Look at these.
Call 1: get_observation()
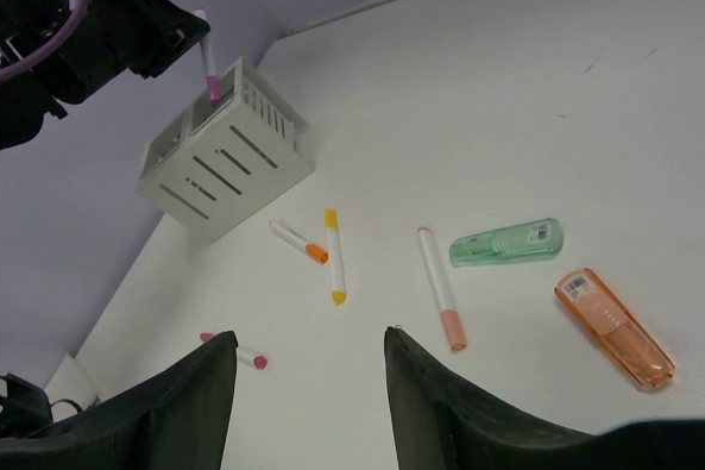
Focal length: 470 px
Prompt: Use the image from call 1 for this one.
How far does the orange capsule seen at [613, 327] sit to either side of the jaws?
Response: 17.5 cm to the right.

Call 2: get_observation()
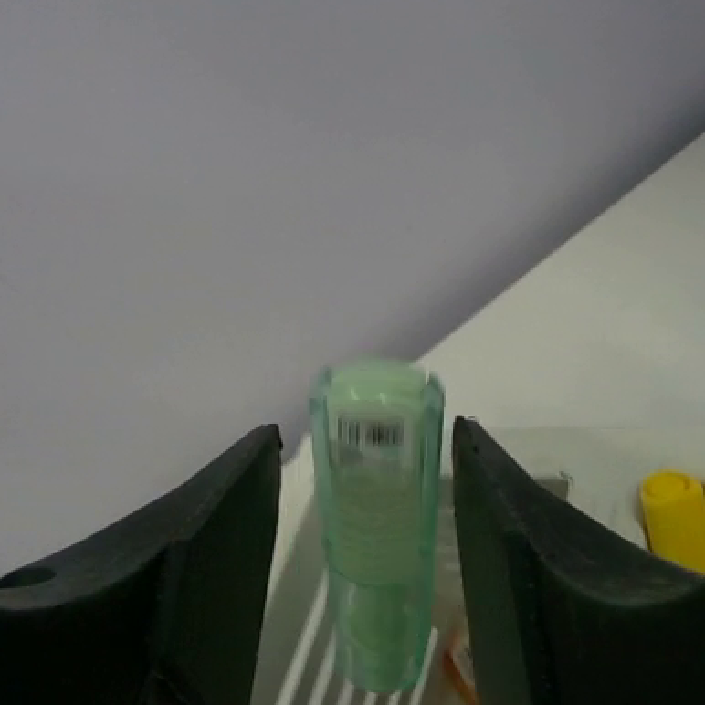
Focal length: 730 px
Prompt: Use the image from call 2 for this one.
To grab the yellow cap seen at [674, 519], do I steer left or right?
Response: Right.

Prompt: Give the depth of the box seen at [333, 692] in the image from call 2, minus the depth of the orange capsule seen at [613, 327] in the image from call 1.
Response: -7.9 cm.

